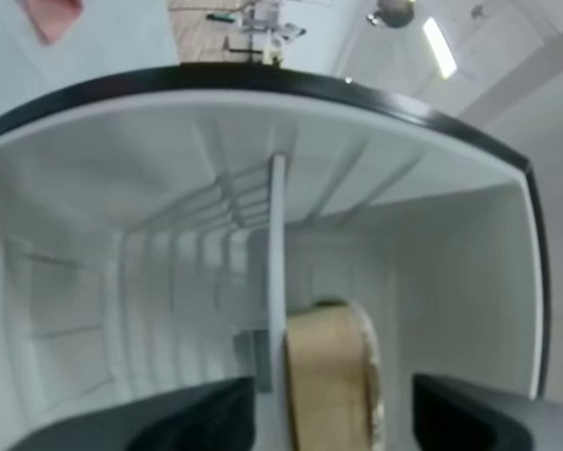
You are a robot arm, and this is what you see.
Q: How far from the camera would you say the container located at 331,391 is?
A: 86 mm.
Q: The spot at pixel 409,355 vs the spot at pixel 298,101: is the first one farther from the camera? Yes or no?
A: Yes.
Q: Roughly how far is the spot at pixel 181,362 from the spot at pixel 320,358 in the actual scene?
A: 233 mm.
